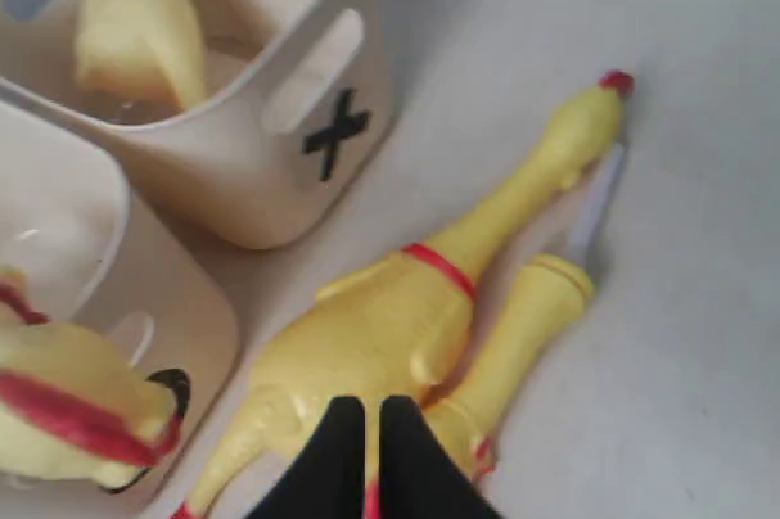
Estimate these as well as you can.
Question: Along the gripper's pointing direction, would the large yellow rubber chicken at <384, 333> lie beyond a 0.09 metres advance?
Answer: Yes.

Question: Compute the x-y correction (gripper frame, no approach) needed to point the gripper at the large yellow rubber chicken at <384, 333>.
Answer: Right 0.007 metres, down 0.056 metres.

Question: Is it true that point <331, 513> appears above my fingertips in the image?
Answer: No.

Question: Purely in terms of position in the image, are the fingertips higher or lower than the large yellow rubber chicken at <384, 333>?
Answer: Lower.

